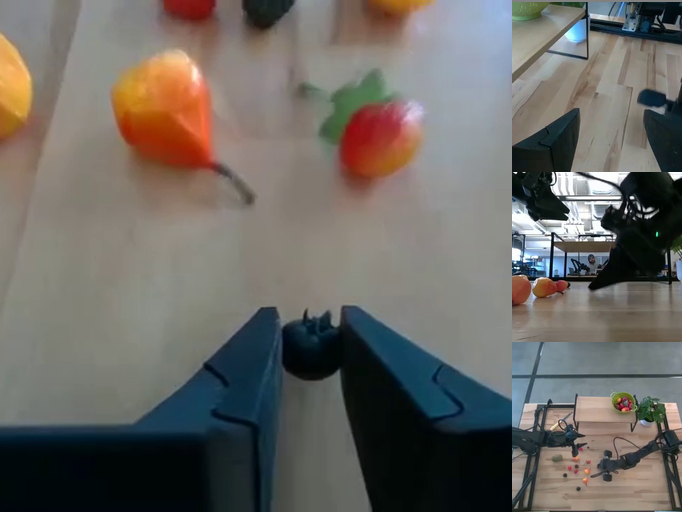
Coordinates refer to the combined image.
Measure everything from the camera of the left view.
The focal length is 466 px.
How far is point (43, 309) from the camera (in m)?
0.118
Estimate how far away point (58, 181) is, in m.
0.139
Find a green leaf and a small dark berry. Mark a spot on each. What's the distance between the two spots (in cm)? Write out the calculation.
Green leaf: pixel (352, 104), depth ≈ 14.0 cm
Small dark berry: pixel (310, 349), depth ≈ 10.4 cm
Gap in the image plane ≈ 6.8 cm
Depth gap = 14.0 - 10.4 = 3.6 cm
Distance = √(gap in the image plane² + depth gap²) = √(6.8² + 3.6²) = 7.7 cm
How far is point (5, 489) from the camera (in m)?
0.036
